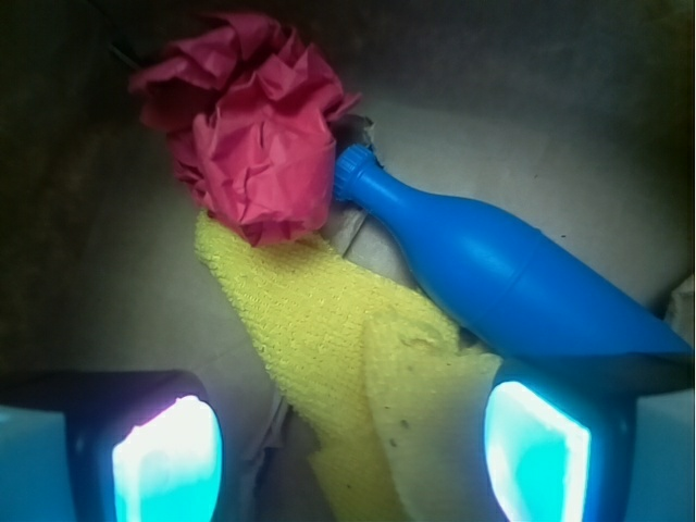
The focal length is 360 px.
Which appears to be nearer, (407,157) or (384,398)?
(384,398)

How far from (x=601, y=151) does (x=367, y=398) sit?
0.109 meters

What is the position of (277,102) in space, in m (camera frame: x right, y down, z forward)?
(-0.013, -0.041, 0.088)

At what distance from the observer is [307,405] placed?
0.319 ft

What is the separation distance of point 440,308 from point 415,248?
0.018 metres

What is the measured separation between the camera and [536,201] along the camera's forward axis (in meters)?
0.114

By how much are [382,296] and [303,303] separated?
0.022 m

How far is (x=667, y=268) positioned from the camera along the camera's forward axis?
10.4cm

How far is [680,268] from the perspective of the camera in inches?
4.04

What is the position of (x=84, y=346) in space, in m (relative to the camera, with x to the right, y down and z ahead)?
(-0.090, 0.029, 0.126)

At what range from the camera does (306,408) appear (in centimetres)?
9.7

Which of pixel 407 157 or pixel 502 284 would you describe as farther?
pixel 407 157

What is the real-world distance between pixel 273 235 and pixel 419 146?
2.52 inches

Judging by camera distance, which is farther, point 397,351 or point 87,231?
point 87,231

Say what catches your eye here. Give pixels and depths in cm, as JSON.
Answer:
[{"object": "yellow cloth", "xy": [325, 326], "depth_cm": 9.8}, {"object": "red paper", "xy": [256, 126], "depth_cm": 8.7}, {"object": "blue bottle", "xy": [511, 276], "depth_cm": 8.2}]

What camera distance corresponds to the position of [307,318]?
0.100 m

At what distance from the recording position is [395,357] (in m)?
0.089

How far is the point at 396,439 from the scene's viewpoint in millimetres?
84
